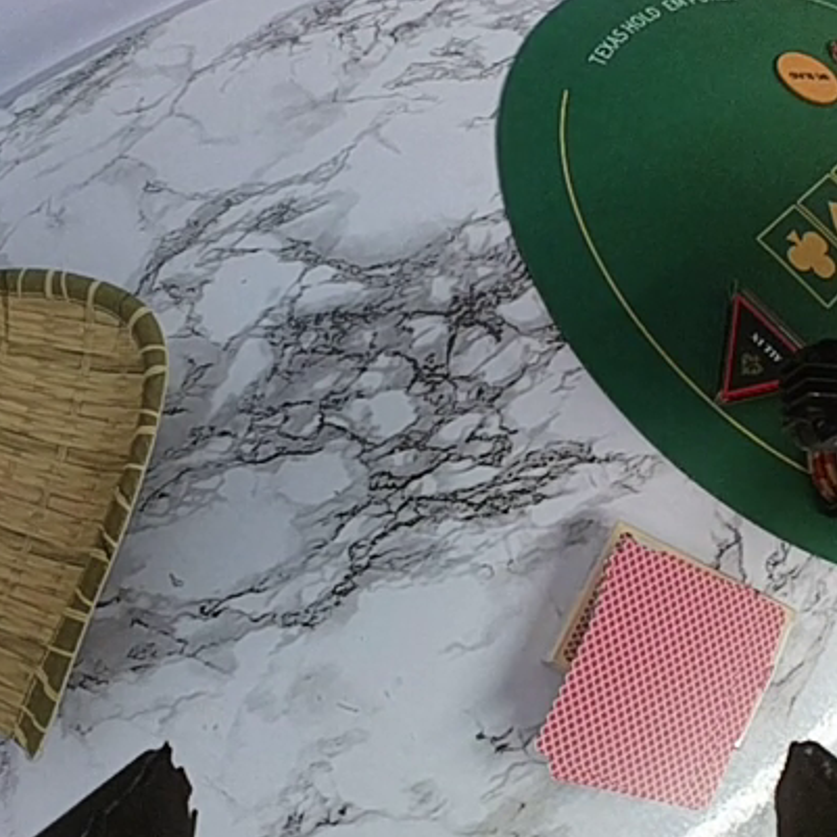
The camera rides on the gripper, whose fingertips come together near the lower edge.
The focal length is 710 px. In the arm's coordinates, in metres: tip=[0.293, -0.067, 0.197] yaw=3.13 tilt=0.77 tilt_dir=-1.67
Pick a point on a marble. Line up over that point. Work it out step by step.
Marble: at (393, 479)
Where the gripper would land: (446, 716)
Gap right in the image ≈ -0.022 m
Gap up in the image ≈ 0.102 m
Image right, in the arm's axes = (cos(yaw), sin(yaw)) = (cos(3.13), sin(3.13)) = (-1.000, 0.012)
Image up, in the arm's axes = (-sin(yaw), cos(yaw)) = (-0.012, -1.000)
Move = gap right × image right + gap up × image up = -0.022 × (-1.000, 0.012) + 0.102 × (-0.012, -1.000) = (0.021, -0.102) m
New position = tip + move = (0.293, -0.067) + (0.021, -0.102) = (0.314, -0.169) m
Length of the move = √(0.021² + (-0.102)²) = 0.104 m
Lined up already (within 0.02 m)? 0.104 ≥ 0.02, so no
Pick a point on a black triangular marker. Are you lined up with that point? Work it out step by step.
Black triangular marker: at (760, 343)
Where the gripper would land: (446, 716)
Gap right in the image ≈ 0.157 m
Gap up in the image ≈ 0.169 m
Image right, in the arm's axes = (cos(yaw), sin(yaw)) = (cos(3.13), sin(3.13)) = (-1.000, 0.012)
Image up, in the arm's axes = (-sin(yaw), cos(yaw)) = (-0.012, -1.000)
Move = gap right × image right + gap up × image up = 0.157 × (-1.000, 0.012) + 0.169 × (-0.012, -1.000) = (-0.159, -0.167) m
New position = tip + move = (0.293, -0.067) + (-0.159, -0.167) = (0.134, -0.234) m
Length of the move = √((-0.159)² + (-0.167)²) = 0.231 m
Lined up (within 0.02 m)? 0.231 ≥ 0.02, so no
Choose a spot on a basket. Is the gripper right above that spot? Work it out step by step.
Basket: at (13, 418)
Where the gripper would land: (446, 716)
Gap right in the image ≈ -0.212 m
Gap up in the image ≈ 0.127 m
Image right, in the arm's axes = (cos(yaw), sin(yaw)) = (cos(3.13), sin(3.13)) = (-1.000, 0.012)
Image up, in the arm's axes = (-sin(yaw), cos(yaw)) = (-0.012, -1.000)
Move = gap right × image right + gap up × image up = -0.212 × (-1.000, 0.012) + 0.127 × (-0.012, -1.000) = (0.210, -0.130) m
New position = tip + move = (0.293, -0.067) + (0.210, -0.130) = (0.503, -0.197) m
Length of the move = √(0.210² + (-0.130)²) = 0.247 m
Lined up (within 0.02 m)? 0.247 ≥ 0.02, so no
